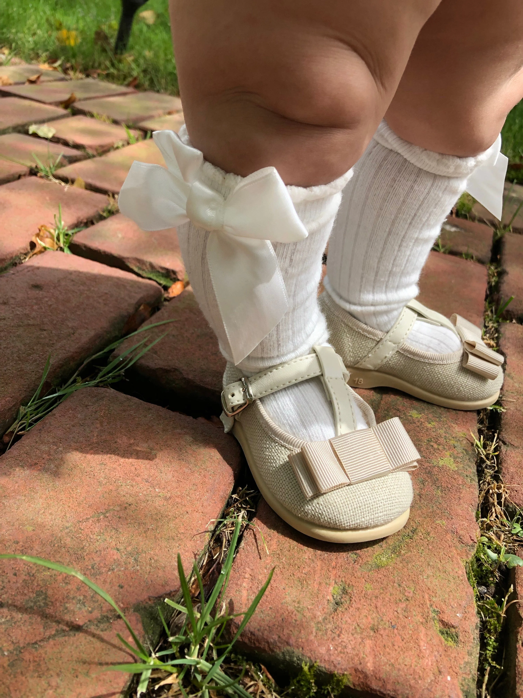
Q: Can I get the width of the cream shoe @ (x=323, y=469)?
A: 64 millimetres
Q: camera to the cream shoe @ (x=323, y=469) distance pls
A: 330 millimetres
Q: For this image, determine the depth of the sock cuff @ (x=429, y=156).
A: 371 millimetres
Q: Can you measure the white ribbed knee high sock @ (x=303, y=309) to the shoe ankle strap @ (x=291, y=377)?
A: 34 millimetres
